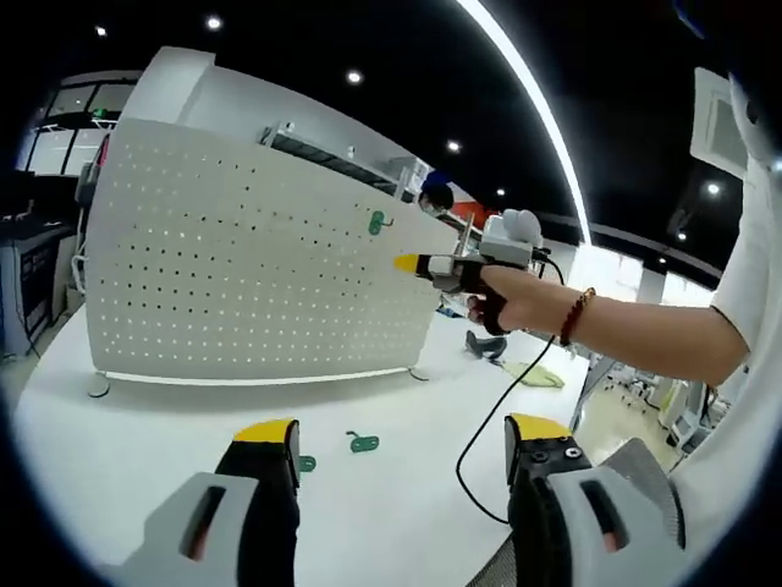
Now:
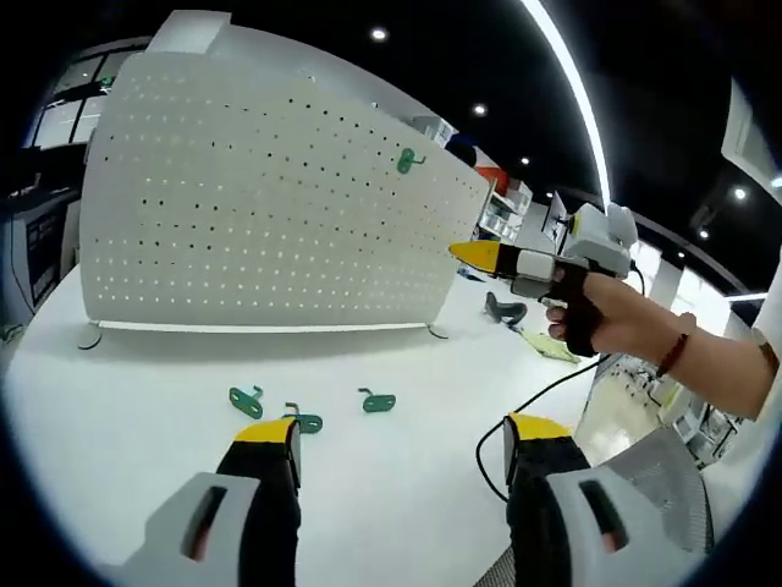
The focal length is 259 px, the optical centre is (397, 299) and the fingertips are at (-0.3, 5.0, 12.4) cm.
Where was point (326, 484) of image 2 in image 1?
[322, 515]
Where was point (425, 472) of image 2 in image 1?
[413, 503]
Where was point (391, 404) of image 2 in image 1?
[375, 444]
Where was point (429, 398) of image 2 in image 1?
[412, 436]
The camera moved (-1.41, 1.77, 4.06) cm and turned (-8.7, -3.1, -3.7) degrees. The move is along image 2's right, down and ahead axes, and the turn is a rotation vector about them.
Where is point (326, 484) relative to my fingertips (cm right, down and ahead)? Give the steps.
In image 1: (322, 515)
Lens distortion: too large to triangulate
Depth by eye ≈ 18.3 cm
Right of the camera ≈ -6.4 cm
Down from the camera ≈ 16.7 cm
From the fingertips = (right, down, depth) - fingertips = (-6.4, 16.7, 18.3) - (-0.3, 5.0, 12.4) = (-6.1, 11.7, 5.9) cm
Between the fingers? no
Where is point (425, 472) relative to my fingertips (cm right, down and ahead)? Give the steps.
In image 1: (413, 503)
Lens distortion: too large to triangulate
Depth by eye ≈ 23.1 cm
Right of the camera ≈ 3.0 cm
Down from the camera ≈ 18.5 cm
From the fingertips = (right, down, depth) - fingertips = (3.0, 18.5, 23.1) - (-0.3, 5.0, 12.4) = (3.3, 13.5, 10.7) cm
Between the fingers? no
